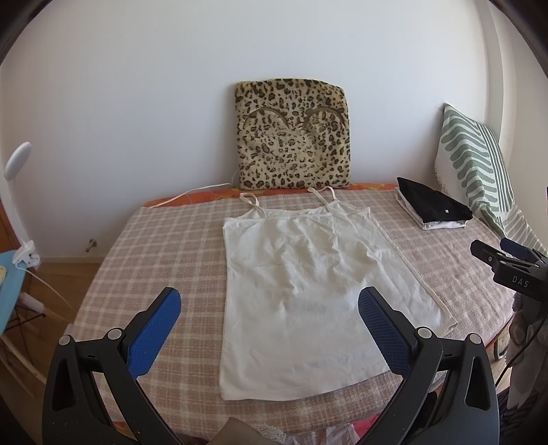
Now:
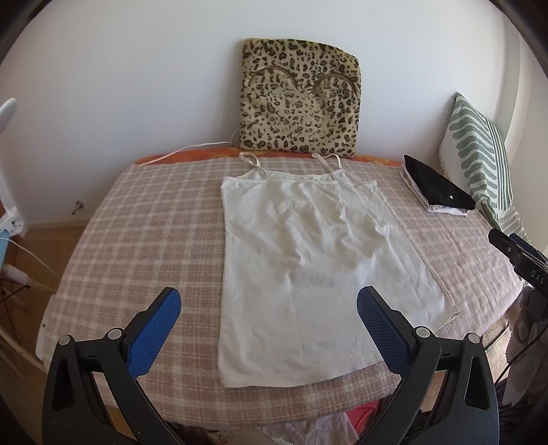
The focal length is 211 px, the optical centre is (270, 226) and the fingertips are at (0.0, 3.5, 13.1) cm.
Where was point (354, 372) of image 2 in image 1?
[346, 388]
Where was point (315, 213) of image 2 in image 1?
[309, 246]
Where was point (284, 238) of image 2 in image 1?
[279, 271]
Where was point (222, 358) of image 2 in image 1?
[223, 376]
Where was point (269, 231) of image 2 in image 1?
[265, 266]
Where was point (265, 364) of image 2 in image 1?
[261, 381]
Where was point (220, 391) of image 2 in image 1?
[221, 405]
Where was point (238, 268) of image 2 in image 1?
[237, 300]
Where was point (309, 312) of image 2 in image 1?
[301, 336]
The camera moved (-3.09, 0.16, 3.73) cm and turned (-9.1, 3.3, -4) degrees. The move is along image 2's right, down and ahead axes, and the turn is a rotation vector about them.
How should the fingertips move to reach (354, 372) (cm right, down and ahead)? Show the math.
Match in image 1: (346, 388)
Lens distortion: too large to triangulate
Depth by eye ≈ 19.3 cm
Right of the camera ≈ 10.1 cm
Down from the camera ≈ 17.5 cm
From the fingertips = (right, down, depth) - fingertips = (10.1, 17.5, 19.3) - (0.0, 3.5, 13.1) = (10.1, 14.0, 6.2) cm
Is that point where the fingertips would close? no
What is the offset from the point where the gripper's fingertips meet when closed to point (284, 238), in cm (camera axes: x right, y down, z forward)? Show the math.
Match in image 1: (279, 271)
Lens distortion: small
Corrected for the turn = (279, 271) rotated by (9.1, -3.3, 4) degrees = (265, 237)
Parallax in x = 265 - 284 = -19 px
Pixels from centre = 265 - 270 = -5 px
Depth = (focal length × move right - pixels from centre × move ahead) / parallax = (211 × (-3.09) - (-5) × 3.73) / (-19) = (-651.99 - (-18.65)) / (-19) = -633.34 / (-19) = 33.3 cm
Right of the camera = (x - centre x) × depth / focal length = (284 - 270) × 33.3 / 211 = 2.2 cm
Down from the camera = (y - centre y) × depth / focal length = (238 - 226) × 33.3 / 211 = 1.9 cm
From the fingertips = (right, down, depth) - fingertips = (2.2, 1.9, 33.3) - (0.0, 3.5, 13.1) = (2.2, -1.6, 20.2) cm
Is that point where the fingertips would close? no
